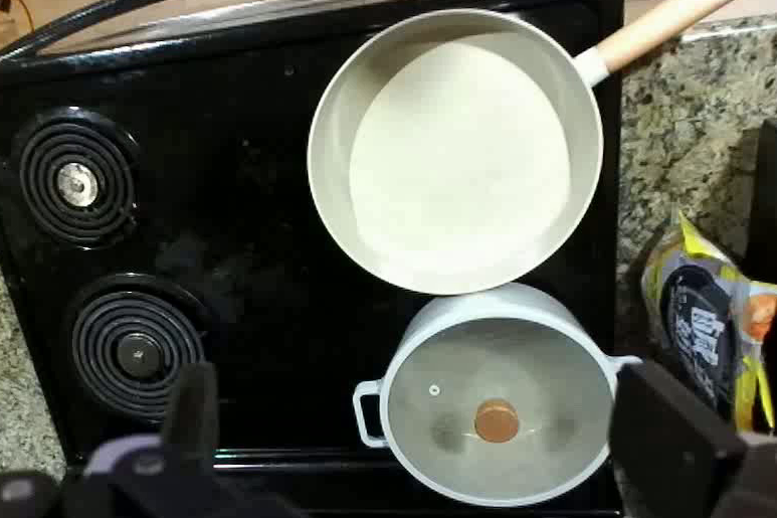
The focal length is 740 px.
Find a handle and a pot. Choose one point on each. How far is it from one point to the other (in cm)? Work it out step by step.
Handle: at (368, 389), depth ≈ 81.9 cm
Pot: at (493, 389), depth ≈ 81.2 cm
Gap across the image ≈ 13.6 cm
Depth gap = 81.9 - 81.2 = 0.7 cm
Straight-line distance = √(gap across the image² + depth gap²) = √(13.6² + 0.7²) = 13.6 cm
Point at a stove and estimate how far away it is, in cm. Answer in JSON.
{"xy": [176, 266], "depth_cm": 92.0}
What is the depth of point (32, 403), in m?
1.13
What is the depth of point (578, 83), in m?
0.69
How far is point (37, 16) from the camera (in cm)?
170.0
